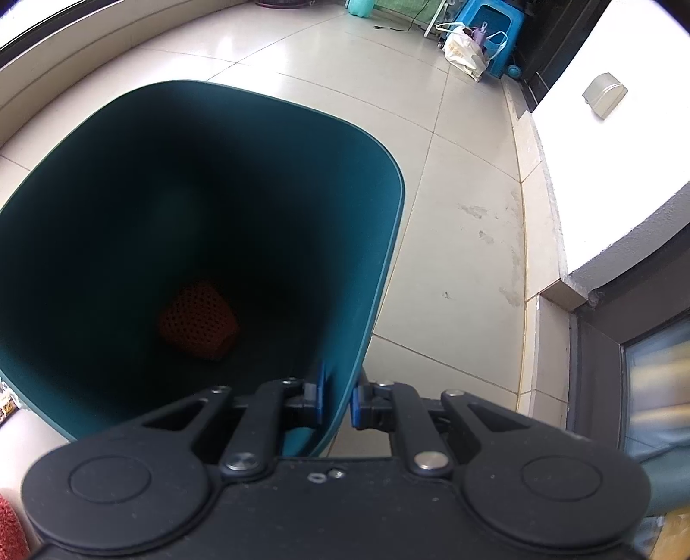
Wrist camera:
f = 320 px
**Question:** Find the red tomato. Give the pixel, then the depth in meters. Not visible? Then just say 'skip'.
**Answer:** skip

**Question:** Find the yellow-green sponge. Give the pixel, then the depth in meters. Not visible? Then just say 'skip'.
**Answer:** skip

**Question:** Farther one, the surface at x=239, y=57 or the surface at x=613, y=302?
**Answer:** The surface at x=239, y=57.

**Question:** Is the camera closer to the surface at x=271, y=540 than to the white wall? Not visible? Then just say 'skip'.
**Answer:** Yes.

